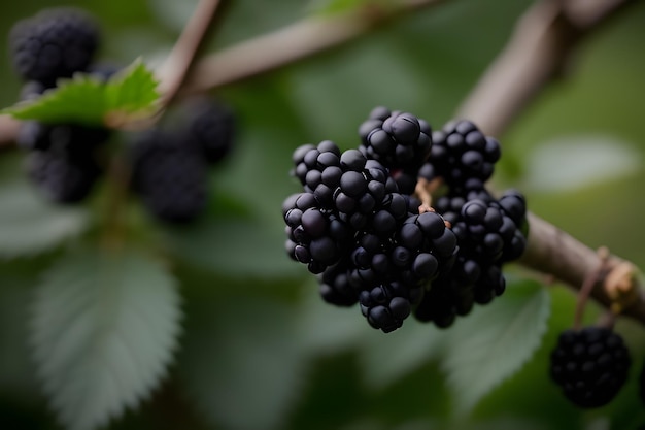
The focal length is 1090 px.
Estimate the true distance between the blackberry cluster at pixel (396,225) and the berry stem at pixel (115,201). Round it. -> 12cm
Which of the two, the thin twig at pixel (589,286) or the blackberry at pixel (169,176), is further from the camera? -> The blackberry
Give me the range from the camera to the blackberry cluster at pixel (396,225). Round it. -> 20cm
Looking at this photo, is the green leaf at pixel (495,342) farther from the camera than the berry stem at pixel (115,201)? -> No
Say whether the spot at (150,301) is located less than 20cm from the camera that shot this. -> No
